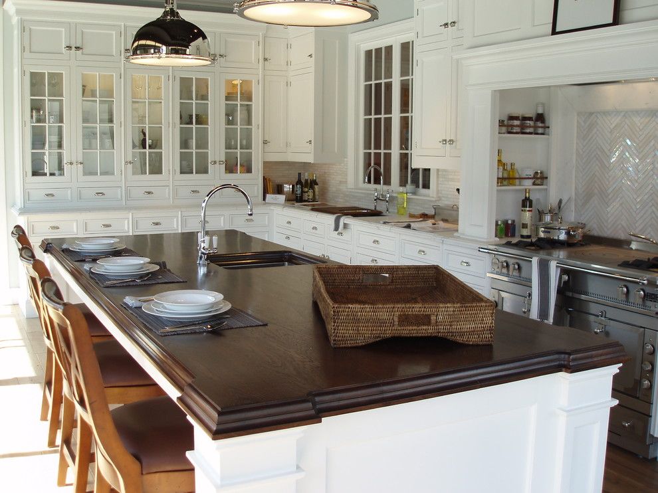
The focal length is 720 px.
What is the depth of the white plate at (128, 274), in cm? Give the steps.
Endpoints: (90, 272), (158, 269)
True span ≈ 30.4 cm
Apparent span = sqrt((158 - 90)^2 + (272 - 269)^2) = 68 px
Depth = focal length * true span / apparent span = 720 * 30.4 / 68 = 321.9 cm
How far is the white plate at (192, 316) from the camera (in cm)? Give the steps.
Endpoints: (141, 309), (231, 308)
True span ≈ 29.5 cm
Apparent span = sqrt((231 - 141)^2 + (309 - 308)^2) = 90 px
Depth = focal length * true span / apparent span = 720 * 29.5 / 90 = 236.0 cm
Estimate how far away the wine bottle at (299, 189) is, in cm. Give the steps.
Endpoints: (298, 172), (298, 202)
True span ≈ 32.9 cm
Apparent span = 202 - 172 = 30 px
Depth = focal length * true span / apparent span = 720 * 32.9 / 30 = 789.6 cm
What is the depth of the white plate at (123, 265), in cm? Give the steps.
Endpoints: (97, 264), (150, 260)
True span ≈ 24.2 cm
Apparent span = sqrt((150 - 97)^2 + (264 - 260)^2) = 53 px
Depth = focal length * true span / apparent span = 720 * 24.2 / 53 = 328.8 cm
